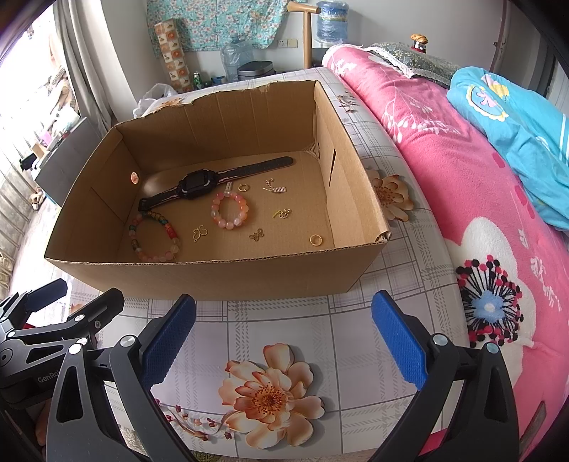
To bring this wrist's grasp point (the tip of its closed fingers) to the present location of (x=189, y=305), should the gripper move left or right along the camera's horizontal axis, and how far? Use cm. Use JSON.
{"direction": "left", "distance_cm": 4.6}

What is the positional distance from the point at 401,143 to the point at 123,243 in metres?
0.46

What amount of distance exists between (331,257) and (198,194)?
0.726 feet

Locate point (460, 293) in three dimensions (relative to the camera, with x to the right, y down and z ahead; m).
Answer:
(0.198, 0.065, 0.177)

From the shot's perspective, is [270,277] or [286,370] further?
[286,370]

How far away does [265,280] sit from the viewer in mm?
144

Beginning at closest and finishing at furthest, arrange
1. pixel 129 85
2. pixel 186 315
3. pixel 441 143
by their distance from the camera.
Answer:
pixel 186 315, pixel 441 143, pixel 129 85

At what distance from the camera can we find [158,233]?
254 mm

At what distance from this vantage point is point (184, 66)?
1347 mm

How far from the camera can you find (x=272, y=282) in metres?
0.15

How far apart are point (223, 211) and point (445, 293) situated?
27.1cm

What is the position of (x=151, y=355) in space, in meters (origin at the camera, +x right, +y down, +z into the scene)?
(-0.045, 0.042, 0.058)

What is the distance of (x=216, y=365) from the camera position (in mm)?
178

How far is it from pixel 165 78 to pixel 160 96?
378mm

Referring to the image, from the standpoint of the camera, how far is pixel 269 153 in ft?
1.02

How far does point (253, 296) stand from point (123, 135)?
11.87 inches

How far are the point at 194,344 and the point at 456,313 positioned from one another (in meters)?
0.27

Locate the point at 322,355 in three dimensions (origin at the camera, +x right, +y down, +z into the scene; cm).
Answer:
(3.7, 11.2, 17.8)

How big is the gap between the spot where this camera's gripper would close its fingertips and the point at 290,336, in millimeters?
85

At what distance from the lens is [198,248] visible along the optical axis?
0.24 m

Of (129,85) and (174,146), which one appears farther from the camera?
(129,85)

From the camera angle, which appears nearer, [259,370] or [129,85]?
[259,370]

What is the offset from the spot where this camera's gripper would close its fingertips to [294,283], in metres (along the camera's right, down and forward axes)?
(0.008, -0.001, 0.027)

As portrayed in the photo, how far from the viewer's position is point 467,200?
0.692 feet

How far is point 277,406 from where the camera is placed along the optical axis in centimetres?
15.5

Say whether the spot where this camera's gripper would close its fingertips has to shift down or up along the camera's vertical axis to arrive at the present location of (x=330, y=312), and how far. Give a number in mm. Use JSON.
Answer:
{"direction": "down", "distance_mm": 38}

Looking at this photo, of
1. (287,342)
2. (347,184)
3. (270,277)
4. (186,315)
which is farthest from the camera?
(287,342)
